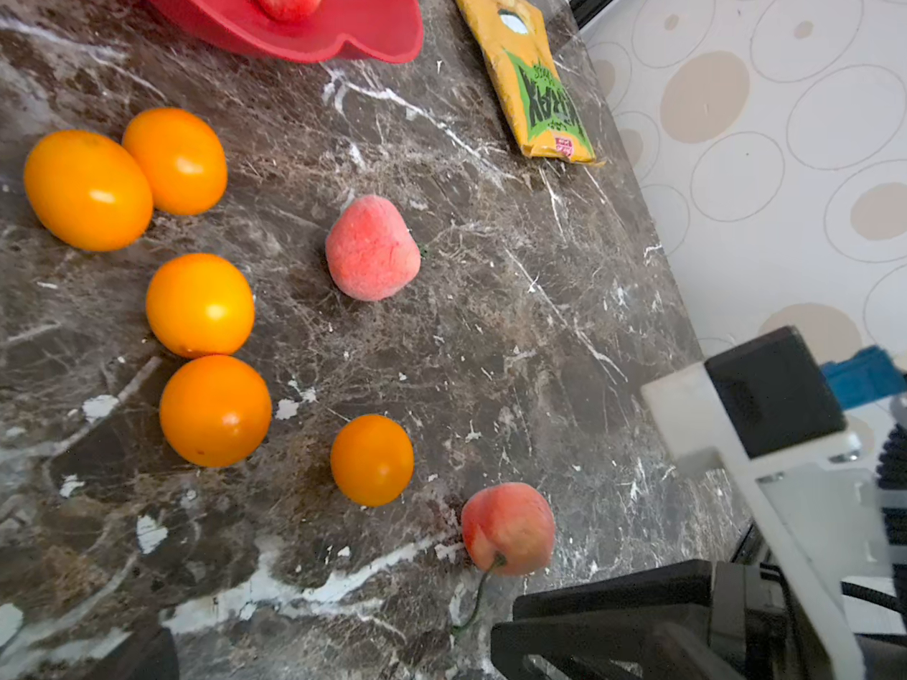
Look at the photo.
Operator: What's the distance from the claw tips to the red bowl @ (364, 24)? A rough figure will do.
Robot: roughly 27 centimetres
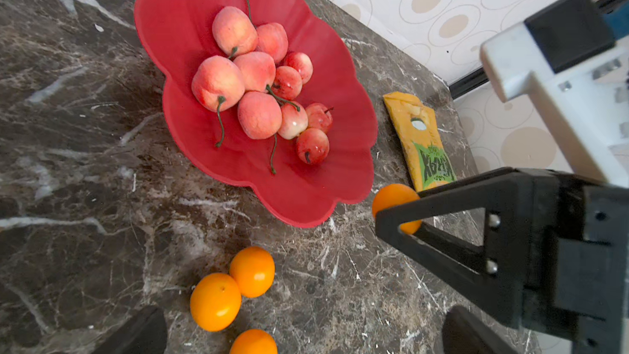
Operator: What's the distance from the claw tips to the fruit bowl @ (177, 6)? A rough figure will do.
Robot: roughly 23 centimetres
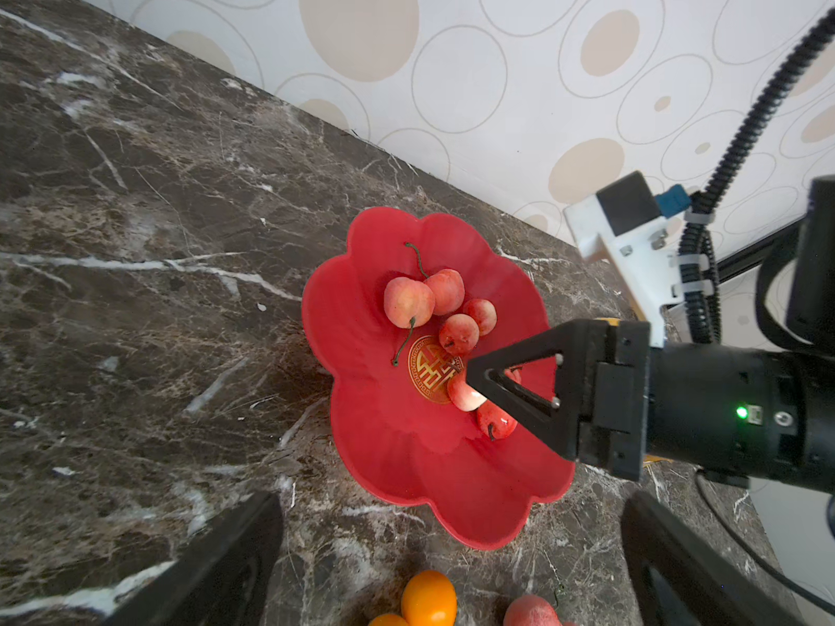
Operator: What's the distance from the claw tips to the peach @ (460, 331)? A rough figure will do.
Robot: roughly 22 centimetres
